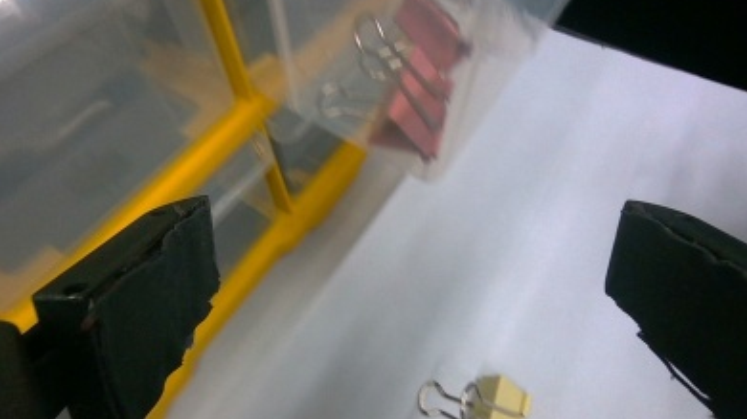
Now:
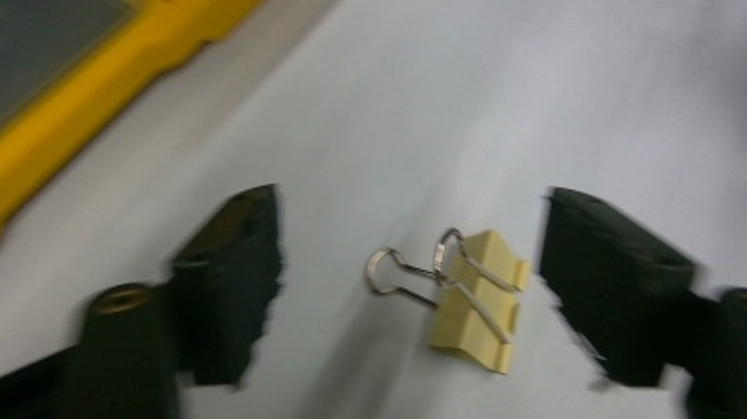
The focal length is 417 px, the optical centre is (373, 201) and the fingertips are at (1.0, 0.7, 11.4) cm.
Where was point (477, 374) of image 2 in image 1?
out of view
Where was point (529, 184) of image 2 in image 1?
[532, 333]
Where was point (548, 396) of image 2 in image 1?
out of view
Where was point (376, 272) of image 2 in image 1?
[425, 399]
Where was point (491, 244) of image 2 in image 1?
[501, 386]
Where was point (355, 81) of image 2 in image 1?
[407, 253]
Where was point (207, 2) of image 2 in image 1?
[312, 210]
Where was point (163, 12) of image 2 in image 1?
[286, 221]
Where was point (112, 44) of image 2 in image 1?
[256, 245]
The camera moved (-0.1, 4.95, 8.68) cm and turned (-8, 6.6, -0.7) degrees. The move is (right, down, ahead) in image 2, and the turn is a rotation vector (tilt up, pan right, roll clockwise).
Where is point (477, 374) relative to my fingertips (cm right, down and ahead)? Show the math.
In image 1: out of view, so can't triangulate
Depth by eye ≈ 14.2 cm
Right of the camera = (x − centre x) × depth / focal length = (477 − 373) × 14.2 / 417 = 3.5 cm
Down from the camera = (y − centre y) × depth / focal length = (374 − 201) × 14.2 / 417 = 5.9 cm
From the fingertips = (right, down, depth) − fingertips = (3.5, 5.9, 14.2) − (1.0, 0.7, 11.4) = (2.5, 5.2, 2.8) cm
Between the fingers? no
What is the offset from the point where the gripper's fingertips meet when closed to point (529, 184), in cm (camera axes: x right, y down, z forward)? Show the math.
In image 1: (532, 333)
Lens distortion: small
Corrected for the turn = (532, 333) rotated by (8, -6.6, 0.7) degrees = (474, 269)
Disparity in y = 269 − 184 = 85 px
Pixels from centre = 269 − 201 = 68 px
Depth = (focal length × move down − pixels from centre × move ahead) / disparity = (417 × 4.95 − 68 × 8.68) / 85 = (2064.15 − 590.24) / 85 = 1473.91 / 85 = 17.3 cm
Right of the camera = (x − centre x) × depth / focal length = (529 − 373) × 17.3 / 417 = 6.5 cm
Down from the camera = (y − centre y) × depth / focal length = (184 − 201) × 17.3 / 417 = -0.7 cm
From the fingertips = (right, down, depth) − fingertips = (6.5, -0.7, 17.3) − (1.0, 0.7, 11.4) = (5.5, -1.4, 5.9) cm
Between the fingers? no
